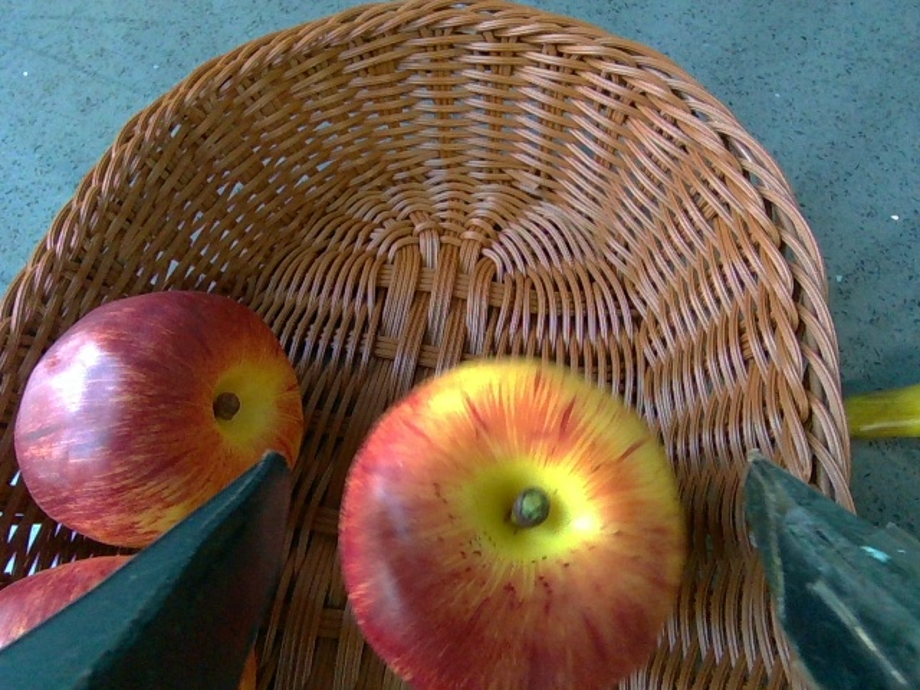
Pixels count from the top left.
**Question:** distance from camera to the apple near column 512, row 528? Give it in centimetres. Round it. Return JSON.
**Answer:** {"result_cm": 11}

